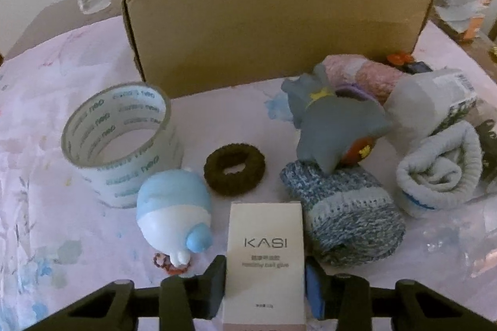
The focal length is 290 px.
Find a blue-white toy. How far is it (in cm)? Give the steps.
Position in the image: (174, 214)
Edges: (173, 169), (175, 266)
Size in the image = sqrt((175 - 173)**2 + (266 - 169)**2) = 97 px
Physical size ~ 5.4 cm
Depth = focal length * physical size / size in the image = 290 * 5.4 / 97 = 16.1 cm
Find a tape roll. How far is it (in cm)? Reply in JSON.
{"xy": [132, 106], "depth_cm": 20.9}
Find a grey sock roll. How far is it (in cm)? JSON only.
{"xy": [353, 224], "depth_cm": 14.1}
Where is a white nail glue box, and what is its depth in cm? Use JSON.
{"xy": [263, 302], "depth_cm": 13.4}
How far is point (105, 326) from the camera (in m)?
0.063
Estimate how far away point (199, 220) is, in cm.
15.4
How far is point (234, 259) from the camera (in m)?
0.146
